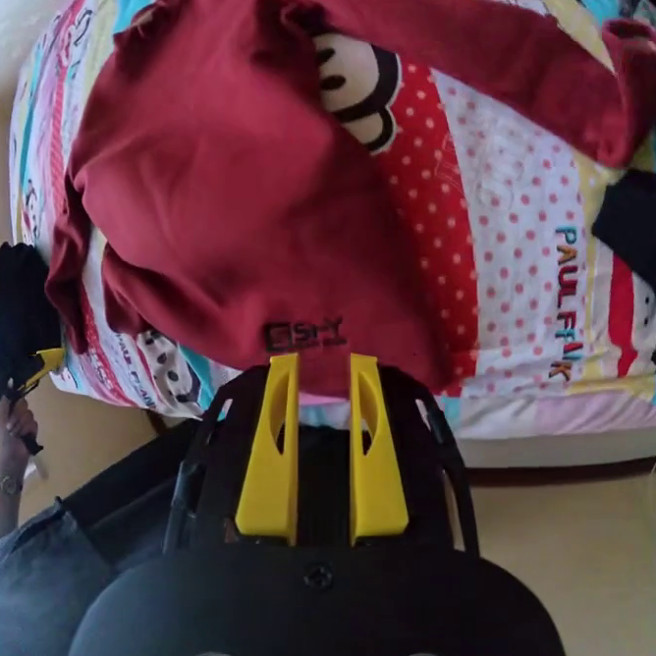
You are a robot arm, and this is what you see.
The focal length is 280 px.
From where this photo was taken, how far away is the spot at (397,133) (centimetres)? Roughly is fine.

19 centimetres

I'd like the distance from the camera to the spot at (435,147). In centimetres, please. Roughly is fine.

18 centimetres

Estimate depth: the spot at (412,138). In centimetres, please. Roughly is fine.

19 centimetres

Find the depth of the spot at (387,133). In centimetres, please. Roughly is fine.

19 centimetres

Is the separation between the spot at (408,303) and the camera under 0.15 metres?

No

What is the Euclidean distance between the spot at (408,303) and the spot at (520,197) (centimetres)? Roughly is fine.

13 centimetres

